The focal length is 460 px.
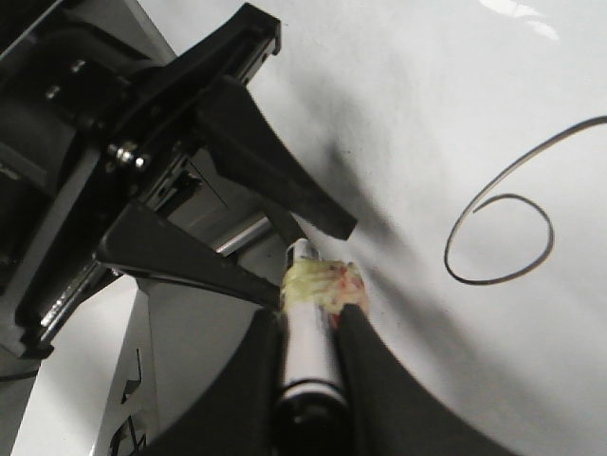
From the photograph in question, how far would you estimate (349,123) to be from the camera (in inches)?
10.89

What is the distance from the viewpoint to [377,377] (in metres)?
0.08

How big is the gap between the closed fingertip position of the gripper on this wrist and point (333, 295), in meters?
0.01

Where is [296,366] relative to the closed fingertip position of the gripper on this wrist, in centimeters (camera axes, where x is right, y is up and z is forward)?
(-0.3, 0.3, -2.7)

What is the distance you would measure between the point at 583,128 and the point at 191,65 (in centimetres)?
14.7

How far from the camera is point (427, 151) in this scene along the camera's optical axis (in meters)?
0.23

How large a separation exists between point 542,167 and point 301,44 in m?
0.19

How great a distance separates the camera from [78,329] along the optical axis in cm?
49.6

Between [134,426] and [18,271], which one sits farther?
[134,426]

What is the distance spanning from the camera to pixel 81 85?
0.509ft

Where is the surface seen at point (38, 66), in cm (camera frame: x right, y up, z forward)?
(-9.0, 5.1, 15.7)

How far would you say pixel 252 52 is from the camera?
195mm

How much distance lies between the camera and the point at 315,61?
29.9 cm

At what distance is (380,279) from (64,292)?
0.16m

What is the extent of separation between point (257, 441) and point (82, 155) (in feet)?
0.41

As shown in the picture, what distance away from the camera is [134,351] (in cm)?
50.7

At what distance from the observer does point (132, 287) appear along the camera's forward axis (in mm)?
496

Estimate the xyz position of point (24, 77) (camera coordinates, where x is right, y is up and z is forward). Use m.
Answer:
(-0.095, 0.047, 0.157)

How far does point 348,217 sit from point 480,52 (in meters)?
0.09

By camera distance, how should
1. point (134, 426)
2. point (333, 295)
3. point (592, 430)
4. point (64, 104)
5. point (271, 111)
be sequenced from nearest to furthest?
1. point (333, 295)
2. point (64, 104)
3. point (592, 430)
4. point (271, 111)
5. point (134, 426)

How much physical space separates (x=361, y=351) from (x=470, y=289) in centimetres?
13.9

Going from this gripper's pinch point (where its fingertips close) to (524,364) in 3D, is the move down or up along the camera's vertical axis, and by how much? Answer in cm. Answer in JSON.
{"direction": "down", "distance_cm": 2.9}

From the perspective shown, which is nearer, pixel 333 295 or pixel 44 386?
pixel 333 295

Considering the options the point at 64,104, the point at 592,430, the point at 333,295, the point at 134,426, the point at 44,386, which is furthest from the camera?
the point at 134,426

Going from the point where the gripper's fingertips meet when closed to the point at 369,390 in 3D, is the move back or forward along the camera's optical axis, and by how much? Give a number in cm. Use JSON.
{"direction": "back", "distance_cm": 4.0}

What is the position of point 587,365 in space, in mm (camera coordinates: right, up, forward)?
(104, -54, 174)
